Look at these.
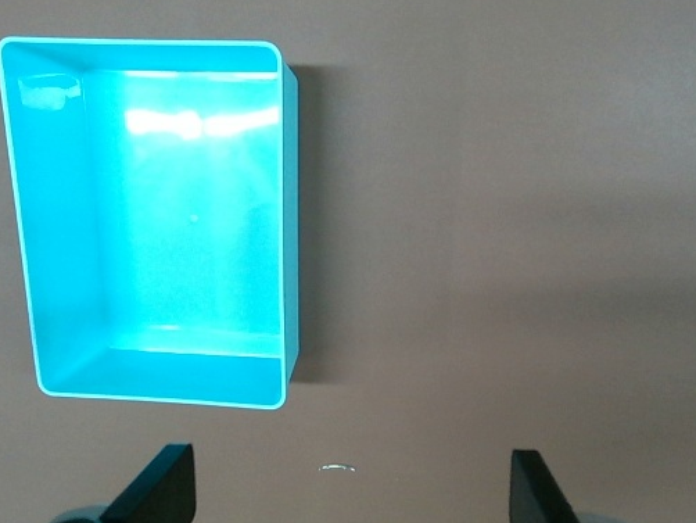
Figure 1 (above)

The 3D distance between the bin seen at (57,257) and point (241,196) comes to 18.6 cm.
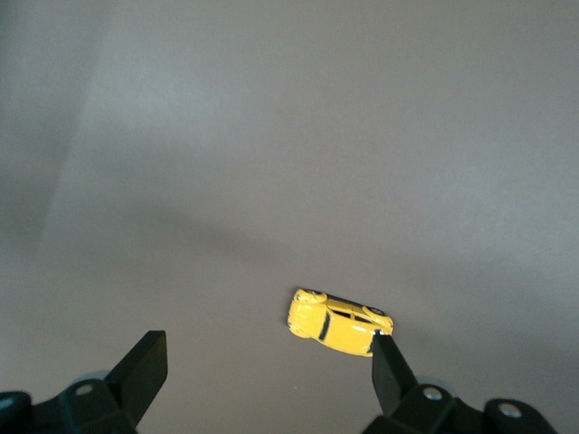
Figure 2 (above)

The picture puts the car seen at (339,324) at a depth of 33.5 cm.
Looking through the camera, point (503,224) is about 34.1 cm away.
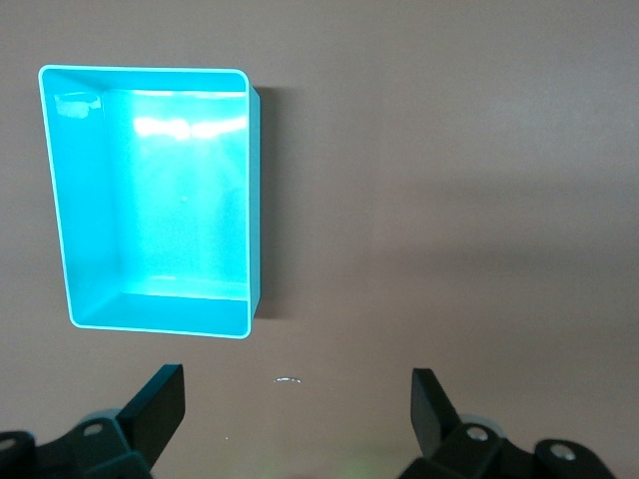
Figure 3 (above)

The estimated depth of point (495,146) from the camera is 51.6 cm.
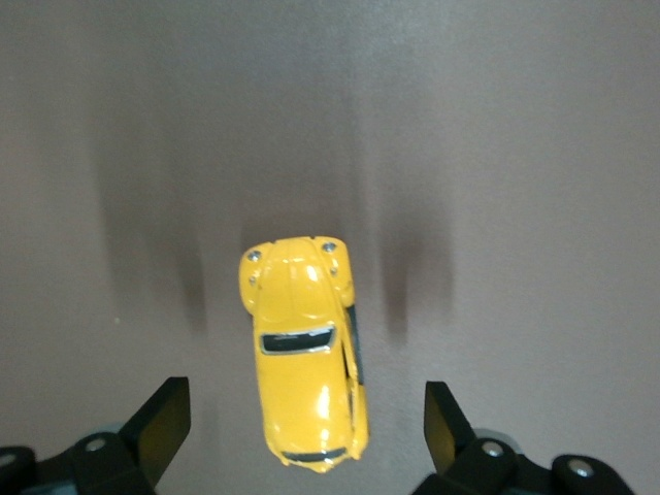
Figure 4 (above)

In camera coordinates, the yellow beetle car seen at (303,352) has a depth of 15.4 cm.
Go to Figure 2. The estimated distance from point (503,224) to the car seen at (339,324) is 18.7 cm.
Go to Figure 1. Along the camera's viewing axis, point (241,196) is 57.0 cm out.
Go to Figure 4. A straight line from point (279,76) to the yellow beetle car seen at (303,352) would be 11.5 cm long.
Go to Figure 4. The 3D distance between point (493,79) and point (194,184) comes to 13.7 cm.
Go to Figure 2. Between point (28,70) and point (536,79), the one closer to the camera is point (536,79).
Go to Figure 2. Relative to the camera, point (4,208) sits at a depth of 39.7 cm.
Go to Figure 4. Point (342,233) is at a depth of 18.0 cm.
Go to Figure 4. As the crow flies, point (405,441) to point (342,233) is 10.5 cm.
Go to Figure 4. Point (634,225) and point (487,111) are 8.2 cm apart.
